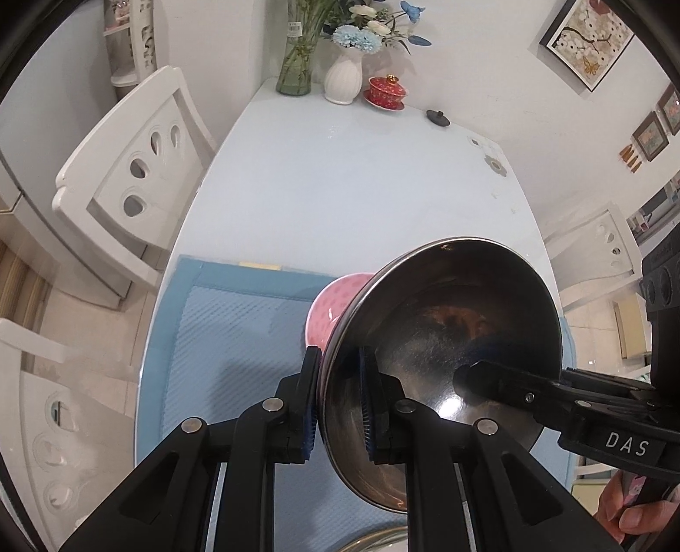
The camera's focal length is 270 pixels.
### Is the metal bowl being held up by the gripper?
Yes, it is.

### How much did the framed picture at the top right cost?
I can't tell from the photo.

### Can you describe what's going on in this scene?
A black gripper is holding a shiny metal bowl over a white dining table, with a pink bowl and a blue mat beneath it. Flowers in vases and a few small items sit at the far end, and white chairs stand around the table. Framed pictures hang on the wall to the right, and part of a person's hand shows at the lower right.

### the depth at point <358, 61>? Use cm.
46.7 cm

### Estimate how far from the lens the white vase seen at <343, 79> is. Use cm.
50.3 cm

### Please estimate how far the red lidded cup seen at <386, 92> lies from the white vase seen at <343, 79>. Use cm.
10.5 cm

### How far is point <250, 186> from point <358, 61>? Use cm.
40.4 cm

